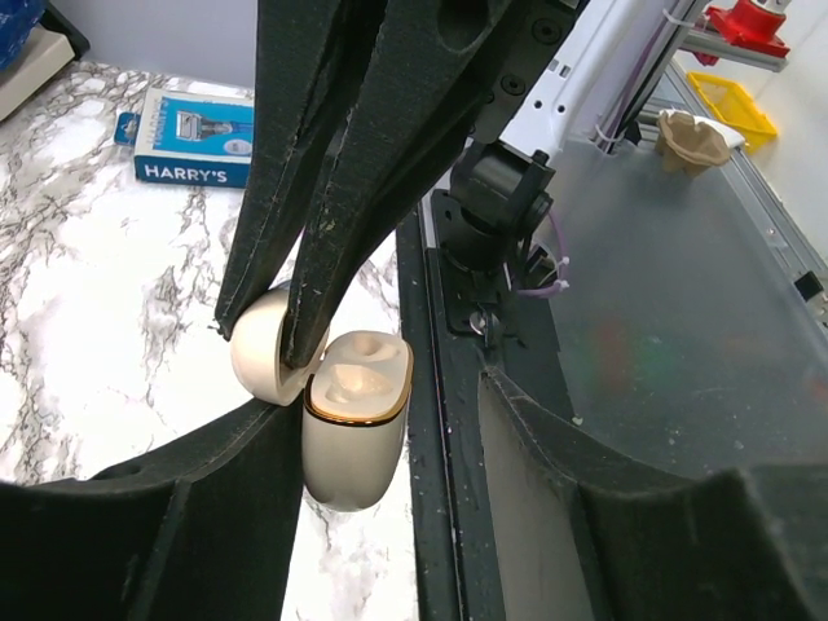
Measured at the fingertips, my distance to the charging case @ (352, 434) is 46 mm.
